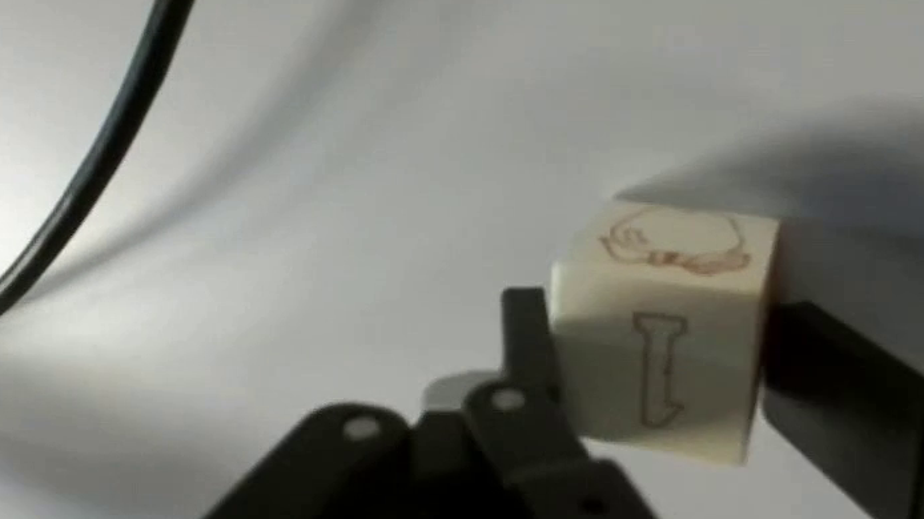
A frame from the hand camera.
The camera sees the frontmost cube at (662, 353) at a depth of 14.3 cm.
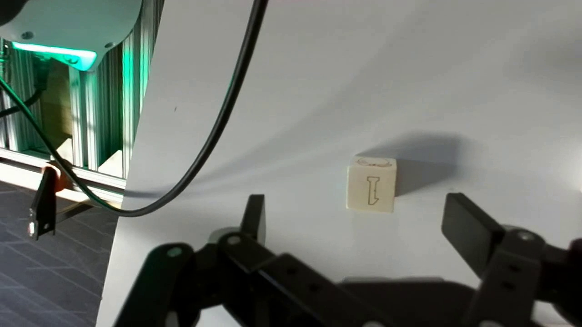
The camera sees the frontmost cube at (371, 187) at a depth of 21.4 cm.
